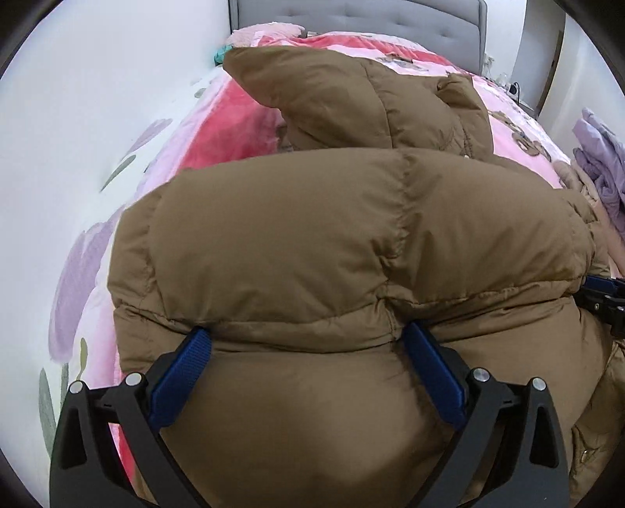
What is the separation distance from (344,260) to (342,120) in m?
0.130

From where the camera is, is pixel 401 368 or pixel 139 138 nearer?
pixel 401 368

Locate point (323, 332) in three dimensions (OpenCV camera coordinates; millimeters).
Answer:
(5, 29, 97)

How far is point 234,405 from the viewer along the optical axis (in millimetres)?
83

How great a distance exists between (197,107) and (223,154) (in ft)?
0.667

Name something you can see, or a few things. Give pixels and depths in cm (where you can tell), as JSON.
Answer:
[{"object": "lilac garment", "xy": [601, 172]}, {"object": "brown puffer jacket", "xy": [312, 242], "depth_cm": 9.4}, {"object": "grey tufted headboard", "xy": [351, 15]}]

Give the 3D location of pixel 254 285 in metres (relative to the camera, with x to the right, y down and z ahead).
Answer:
(-0.023, 0.010, 0.096)

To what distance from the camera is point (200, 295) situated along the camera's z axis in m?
0.099

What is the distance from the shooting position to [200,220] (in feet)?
0.319

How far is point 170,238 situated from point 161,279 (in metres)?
0.021

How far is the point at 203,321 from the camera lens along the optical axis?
10.1cm

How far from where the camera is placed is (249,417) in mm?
80

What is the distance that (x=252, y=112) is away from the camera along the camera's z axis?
0.999 feet

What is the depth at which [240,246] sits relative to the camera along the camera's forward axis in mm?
95

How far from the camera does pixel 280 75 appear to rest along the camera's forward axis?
165mm

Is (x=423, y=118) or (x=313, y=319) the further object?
(x=423, y=118)

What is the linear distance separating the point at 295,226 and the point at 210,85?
1.757 feet
